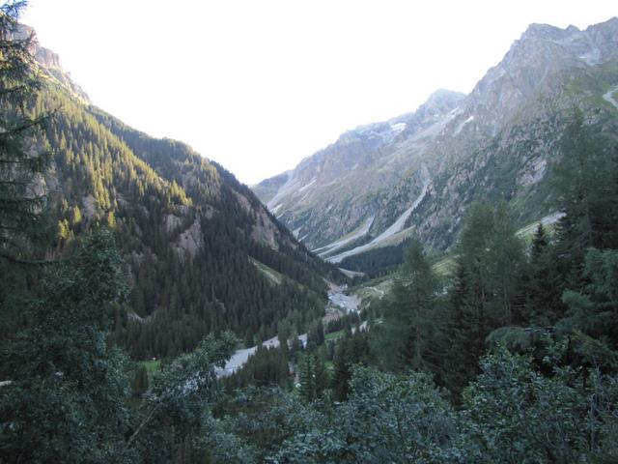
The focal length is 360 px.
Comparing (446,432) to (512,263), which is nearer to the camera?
(446,432)

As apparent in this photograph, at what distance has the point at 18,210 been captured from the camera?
10.2 meters

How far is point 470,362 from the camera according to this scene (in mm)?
23891

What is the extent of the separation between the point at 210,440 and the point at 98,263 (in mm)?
8089

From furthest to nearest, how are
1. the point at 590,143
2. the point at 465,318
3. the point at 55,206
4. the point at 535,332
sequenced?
the point at 465,318 > the point at 590,143 > the point at 535,332 > the point at 55,206

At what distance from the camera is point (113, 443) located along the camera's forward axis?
987 centimetres

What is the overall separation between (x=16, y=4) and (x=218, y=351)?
11830 millimetres

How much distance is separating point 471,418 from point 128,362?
32.9 ft

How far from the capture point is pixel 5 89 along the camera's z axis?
1045 cm

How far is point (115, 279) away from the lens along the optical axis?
9586mm

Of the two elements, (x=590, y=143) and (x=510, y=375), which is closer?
(x=510, y=375)

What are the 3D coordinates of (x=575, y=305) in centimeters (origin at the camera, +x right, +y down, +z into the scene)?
(1136, 315, 1533)

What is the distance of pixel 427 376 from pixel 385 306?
20.2 meters

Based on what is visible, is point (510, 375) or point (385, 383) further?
point (385, 383)

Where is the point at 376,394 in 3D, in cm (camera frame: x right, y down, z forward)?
(183, 443, 977)

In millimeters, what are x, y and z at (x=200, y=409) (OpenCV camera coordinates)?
(-3397, 5542, 11227)

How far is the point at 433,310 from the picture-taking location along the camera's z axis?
31.5 meters

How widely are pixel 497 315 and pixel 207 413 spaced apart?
20.8m

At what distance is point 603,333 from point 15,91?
77.4 feet

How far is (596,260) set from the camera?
1415 cm

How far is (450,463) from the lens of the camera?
7.42 metres

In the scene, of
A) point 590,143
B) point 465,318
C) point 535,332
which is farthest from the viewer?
point 465,318

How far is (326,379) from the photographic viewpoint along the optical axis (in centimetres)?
3925
